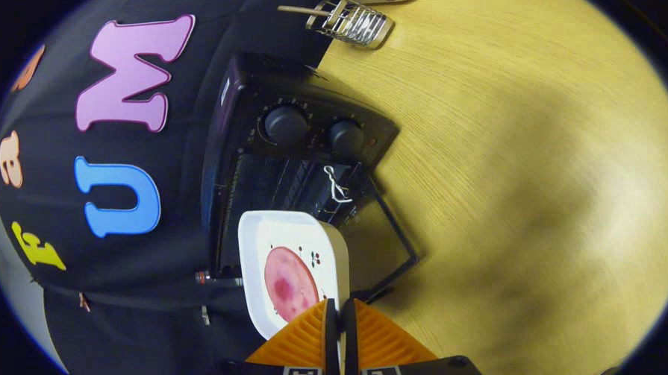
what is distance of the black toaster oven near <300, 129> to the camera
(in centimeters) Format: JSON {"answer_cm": 20.3}
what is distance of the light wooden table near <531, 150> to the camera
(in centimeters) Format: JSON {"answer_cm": 16.0}
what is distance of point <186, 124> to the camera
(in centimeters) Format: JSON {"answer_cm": 53.9}
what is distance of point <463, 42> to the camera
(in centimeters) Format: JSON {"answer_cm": 20.2}
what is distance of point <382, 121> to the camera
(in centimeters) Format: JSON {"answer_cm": 24.9}
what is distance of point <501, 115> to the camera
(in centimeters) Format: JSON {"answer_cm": 18.1}
